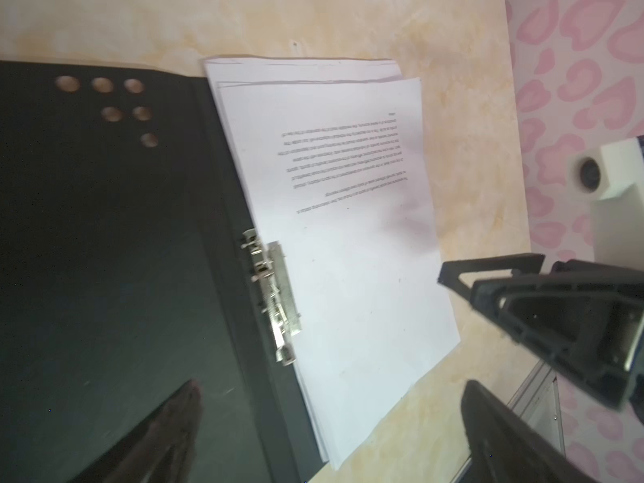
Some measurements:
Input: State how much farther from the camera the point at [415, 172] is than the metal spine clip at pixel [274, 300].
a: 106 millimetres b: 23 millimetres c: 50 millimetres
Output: a
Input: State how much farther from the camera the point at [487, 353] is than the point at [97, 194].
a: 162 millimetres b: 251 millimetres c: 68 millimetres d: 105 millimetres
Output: b
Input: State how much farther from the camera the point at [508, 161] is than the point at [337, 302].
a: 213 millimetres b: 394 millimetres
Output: a
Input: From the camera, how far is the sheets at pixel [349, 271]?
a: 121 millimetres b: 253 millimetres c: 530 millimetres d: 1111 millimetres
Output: b
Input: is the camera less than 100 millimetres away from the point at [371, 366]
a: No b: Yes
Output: a
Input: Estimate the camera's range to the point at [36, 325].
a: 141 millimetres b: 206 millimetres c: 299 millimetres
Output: a
